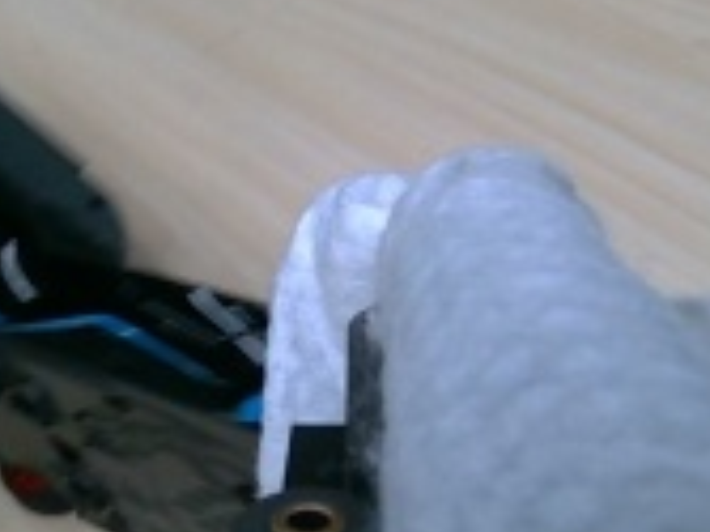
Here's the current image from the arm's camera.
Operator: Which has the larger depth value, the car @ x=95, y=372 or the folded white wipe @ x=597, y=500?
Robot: the car
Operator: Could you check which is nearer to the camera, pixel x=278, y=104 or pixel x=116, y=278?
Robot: Should be pixel x=116, y=278.
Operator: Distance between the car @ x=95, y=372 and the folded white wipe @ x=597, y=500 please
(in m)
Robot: 0.088m
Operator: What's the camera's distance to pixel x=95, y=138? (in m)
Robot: Estimated at 0.281m.
